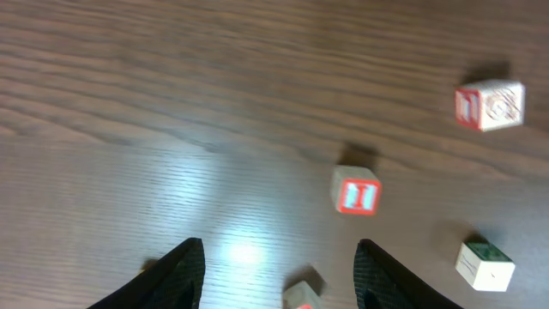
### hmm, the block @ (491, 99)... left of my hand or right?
right

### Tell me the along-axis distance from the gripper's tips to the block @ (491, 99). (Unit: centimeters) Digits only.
12.7

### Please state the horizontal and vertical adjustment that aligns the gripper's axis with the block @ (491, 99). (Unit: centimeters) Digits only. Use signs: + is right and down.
[15.6, -2.0]

